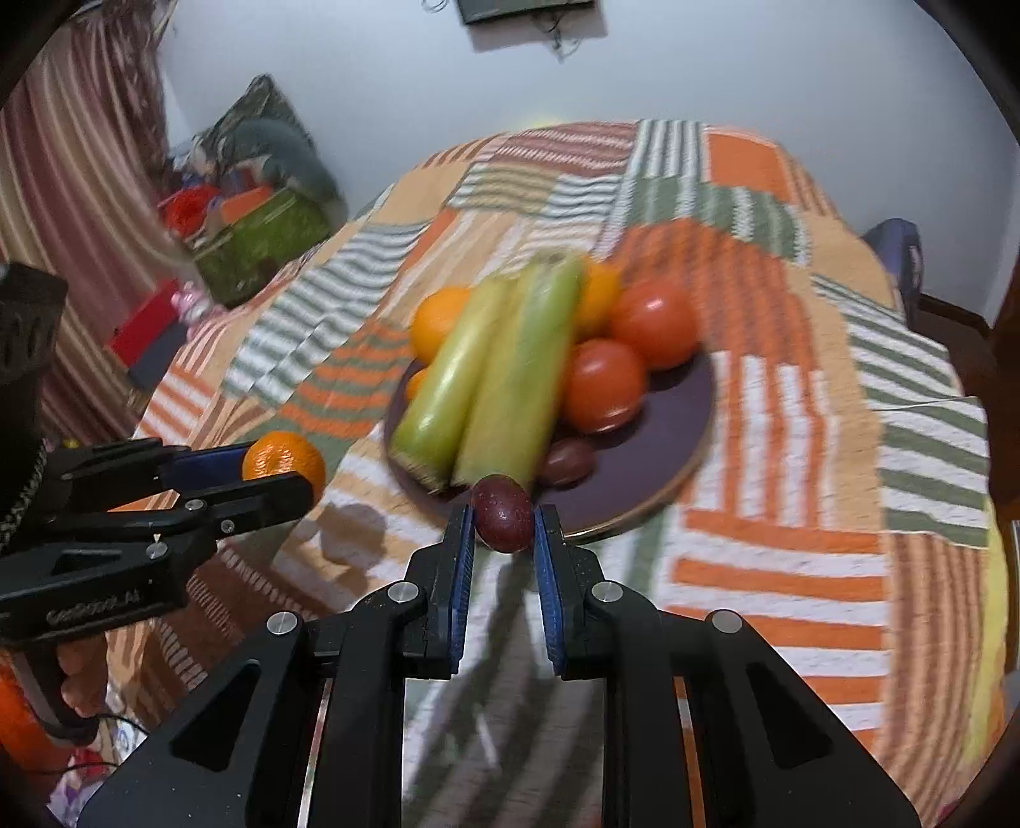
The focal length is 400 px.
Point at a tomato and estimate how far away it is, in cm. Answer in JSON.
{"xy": [607, 381], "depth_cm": 17.2}
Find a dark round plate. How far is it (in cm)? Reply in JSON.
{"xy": [646, 458], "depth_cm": 17.1}
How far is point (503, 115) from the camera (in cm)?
99.0
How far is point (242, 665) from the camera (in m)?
0.05
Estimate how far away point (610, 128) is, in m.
0.45
